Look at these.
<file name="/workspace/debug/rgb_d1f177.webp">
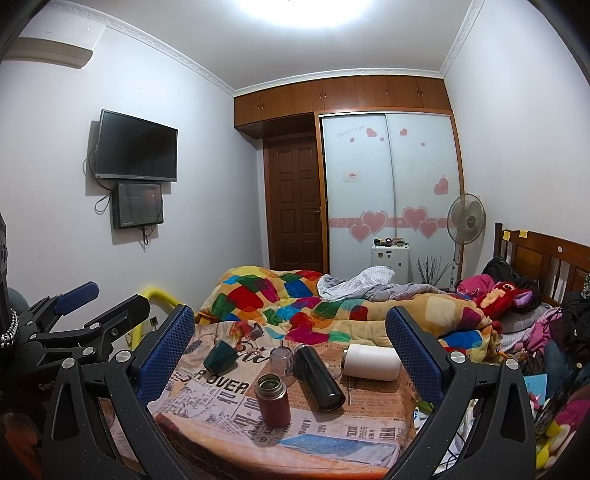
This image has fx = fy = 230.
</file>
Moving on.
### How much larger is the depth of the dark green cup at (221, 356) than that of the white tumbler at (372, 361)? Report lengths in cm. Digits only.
9.3

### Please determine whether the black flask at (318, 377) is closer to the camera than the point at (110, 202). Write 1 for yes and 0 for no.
1

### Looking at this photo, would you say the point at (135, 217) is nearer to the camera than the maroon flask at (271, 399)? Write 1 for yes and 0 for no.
0

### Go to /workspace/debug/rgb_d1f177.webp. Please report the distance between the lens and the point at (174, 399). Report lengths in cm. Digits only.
41.9

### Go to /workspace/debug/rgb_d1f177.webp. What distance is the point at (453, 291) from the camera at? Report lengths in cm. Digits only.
168.8

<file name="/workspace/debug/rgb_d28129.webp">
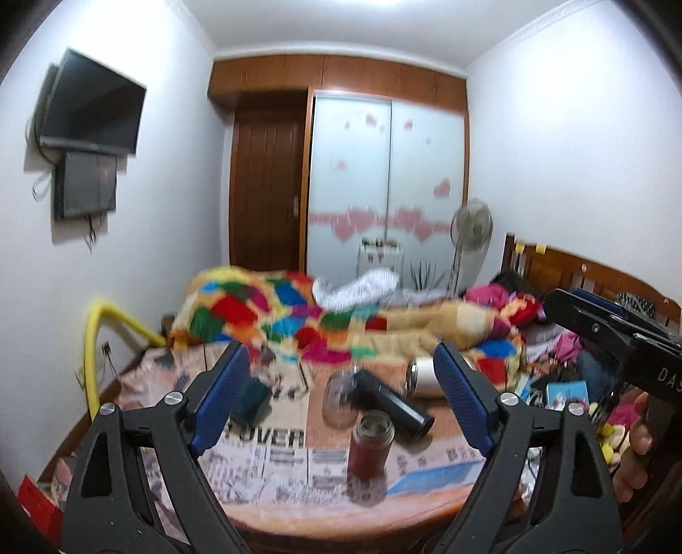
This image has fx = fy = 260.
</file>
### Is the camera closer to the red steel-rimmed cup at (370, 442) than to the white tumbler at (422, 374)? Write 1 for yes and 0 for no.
1

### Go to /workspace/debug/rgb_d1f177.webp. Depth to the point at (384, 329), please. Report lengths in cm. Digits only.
75.9

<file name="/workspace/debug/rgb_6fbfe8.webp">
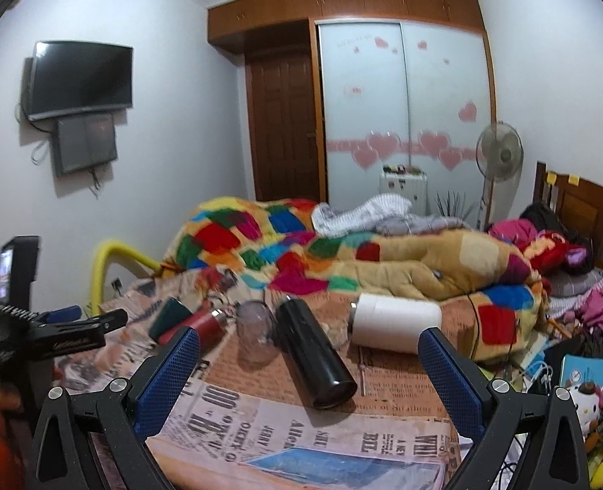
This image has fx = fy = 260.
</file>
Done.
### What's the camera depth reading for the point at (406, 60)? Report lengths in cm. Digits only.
163.1

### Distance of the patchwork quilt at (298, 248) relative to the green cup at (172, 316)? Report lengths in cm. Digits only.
54.9

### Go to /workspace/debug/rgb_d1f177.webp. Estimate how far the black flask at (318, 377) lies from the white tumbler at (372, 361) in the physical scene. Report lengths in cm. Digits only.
12.8

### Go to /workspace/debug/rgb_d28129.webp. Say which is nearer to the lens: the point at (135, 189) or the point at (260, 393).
point at (260, 393)

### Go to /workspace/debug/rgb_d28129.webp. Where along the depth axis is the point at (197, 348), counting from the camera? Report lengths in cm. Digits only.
78.2

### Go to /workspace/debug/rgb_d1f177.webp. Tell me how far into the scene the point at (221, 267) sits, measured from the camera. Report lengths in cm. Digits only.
232.7

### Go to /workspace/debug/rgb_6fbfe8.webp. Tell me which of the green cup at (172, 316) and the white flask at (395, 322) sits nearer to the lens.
white flask

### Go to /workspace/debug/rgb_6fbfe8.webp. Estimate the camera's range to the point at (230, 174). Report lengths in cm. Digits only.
265.4

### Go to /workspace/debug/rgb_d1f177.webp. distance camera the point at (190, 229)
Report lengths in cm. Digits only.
187.6

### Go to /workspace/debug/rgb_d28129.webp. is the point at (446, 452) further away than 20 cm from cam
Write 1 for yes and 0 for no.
1

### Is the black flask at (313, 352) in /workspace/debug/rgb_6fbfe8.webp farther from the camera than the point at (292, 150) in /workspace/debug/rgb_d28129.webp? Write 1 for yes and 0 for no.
0

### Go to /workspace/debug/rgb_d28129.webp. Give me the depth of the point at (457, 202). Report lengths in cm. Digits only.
232.0

